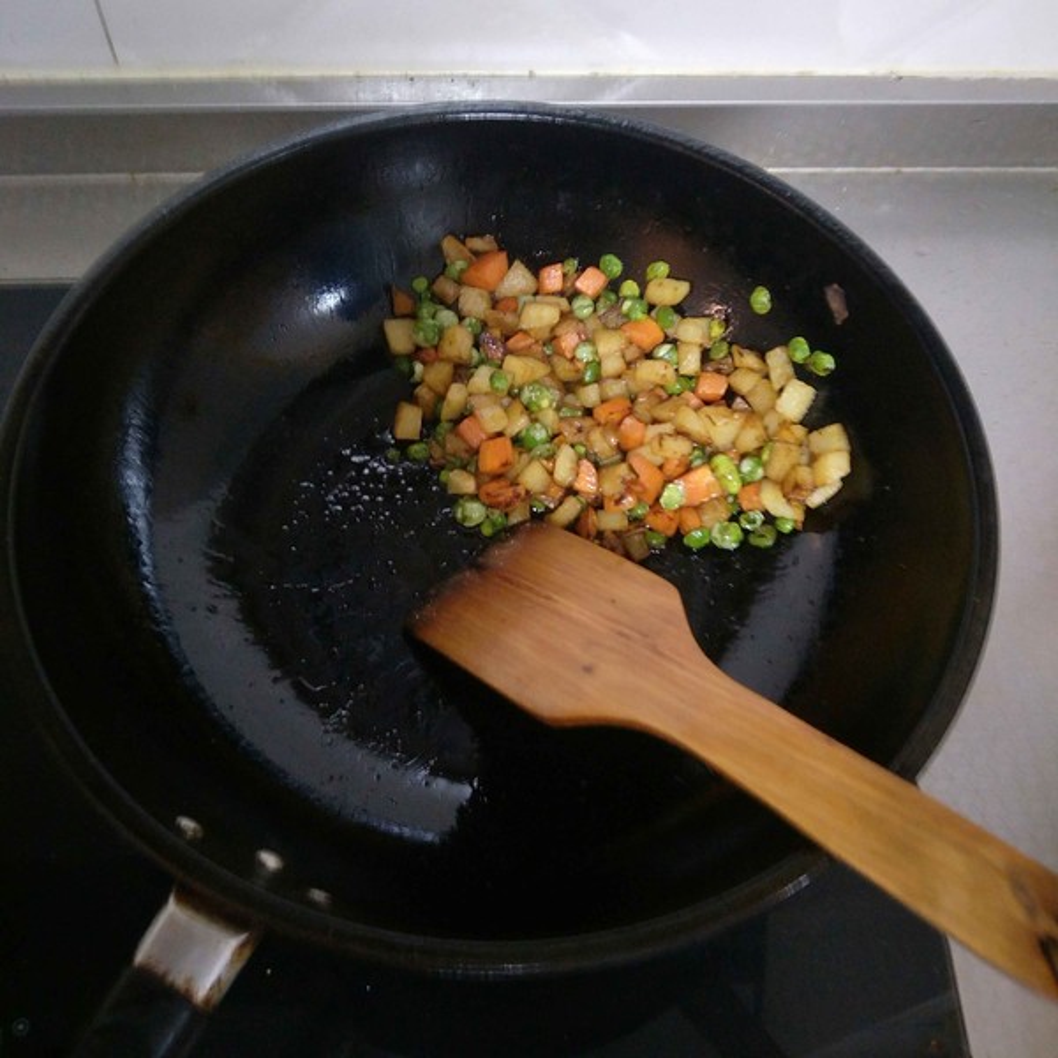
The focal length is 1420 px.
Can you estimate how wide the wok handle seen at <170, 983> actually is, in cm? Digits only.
3
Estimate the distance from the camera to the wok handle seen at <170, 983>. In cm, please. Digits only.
43
